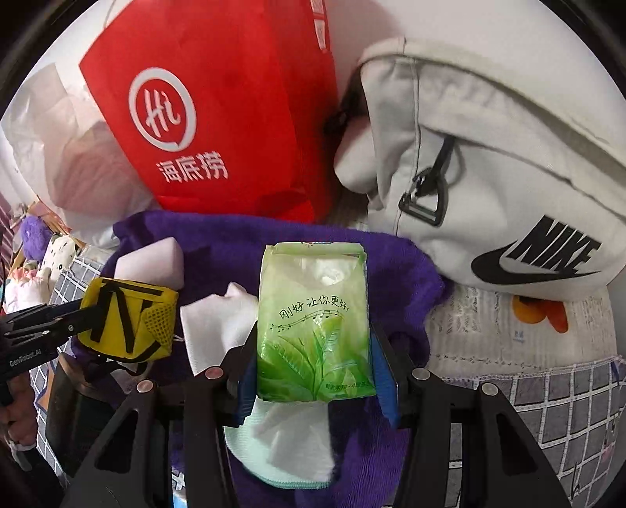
Q: From the camera's view, the white sponge block at pixel (157,263) is not on which side of the green tissue pack: right or left?
A: right
Q: Suppose the frame gets spun around a half turn. Would the white sponge block at pixel (157,263) then be to the right or left of the green tissue pack?
A: right
Q: In a camera coordinate system whose z axis points into the scene, would the green tissue pack sit at a higher z than the white sponge block at pixel (157,263)?
A: no
